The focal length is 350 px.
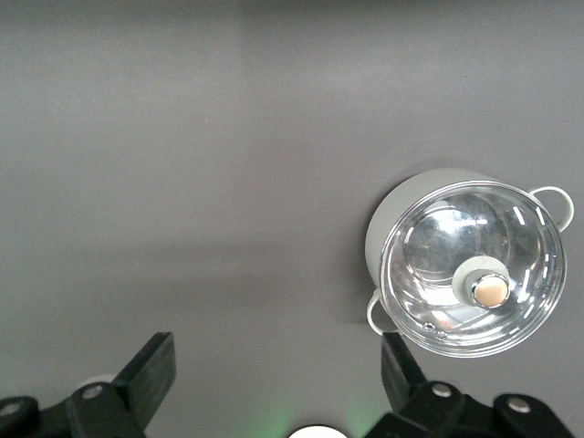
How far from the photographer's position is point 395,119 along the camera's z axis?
0.548 meters

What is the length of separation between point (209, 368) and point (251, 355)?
0.088 m

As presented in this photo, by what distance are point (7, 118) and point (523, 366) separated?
3.253ft

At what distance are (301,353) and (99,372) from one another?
398 mm

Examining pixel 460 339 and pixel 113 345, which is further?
pixel 113 345

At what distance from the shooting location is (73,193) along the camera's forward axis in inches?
23.56

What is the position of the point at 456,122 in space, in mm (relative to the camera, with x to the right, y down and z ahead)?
(252, -152, 545)

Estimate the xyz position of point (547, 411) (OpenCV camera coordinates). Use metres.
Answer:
(0.068, 0.051, 0.094)

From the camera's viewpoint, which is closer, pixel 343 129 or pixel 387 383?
pixel 387 383

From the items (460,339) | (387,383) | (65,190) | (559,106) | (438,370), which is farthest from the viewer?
(438,370)

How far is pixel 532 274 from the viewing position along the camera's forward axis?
19.19 inches

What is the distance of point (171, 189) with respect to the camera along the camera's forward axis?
590 millimetres

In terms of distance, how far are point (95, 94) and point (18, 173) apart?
0.197m

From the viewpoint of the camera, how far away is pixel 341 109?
1.798ft

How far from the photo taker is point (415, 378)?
0.374ft

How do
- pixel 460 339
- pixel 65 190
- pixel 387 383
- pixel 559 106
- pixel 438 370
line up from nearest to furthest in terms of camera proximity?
pixel 387 383
pixel 460 339
pixel 559 106
pixel 65 190
pixel 438 370

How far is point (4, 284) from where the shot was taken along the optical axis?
645 mm

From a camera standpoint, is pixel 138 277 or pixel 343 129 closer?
pixel 343 129

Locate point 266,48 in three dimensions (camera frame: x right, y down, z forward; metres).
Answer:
(-0.042, -0.259, 0.531)

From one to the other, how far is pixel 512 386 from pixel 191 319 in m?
0.610

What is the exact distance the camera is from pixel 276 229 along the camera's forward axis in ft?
1.966

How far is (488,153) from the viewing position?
55.4cm

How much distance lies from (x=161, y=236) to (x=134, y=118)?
200mm
